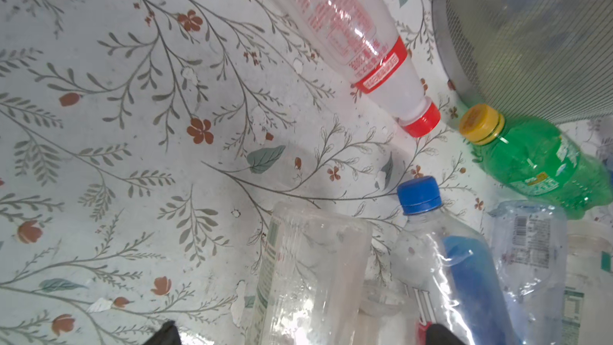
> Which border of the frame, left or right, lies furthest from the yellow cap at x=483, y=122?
left
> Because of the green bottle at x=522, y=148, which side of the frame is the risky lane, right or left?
right
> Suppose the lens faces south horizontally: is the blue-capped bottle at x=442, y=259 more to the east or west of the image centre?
west
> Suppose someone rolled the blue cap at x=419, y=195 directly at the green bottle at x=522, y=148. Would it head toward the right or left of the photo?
right
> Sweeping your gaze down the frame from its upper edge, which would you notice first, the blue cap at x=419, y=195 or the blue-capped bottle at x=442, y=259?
the blue cap
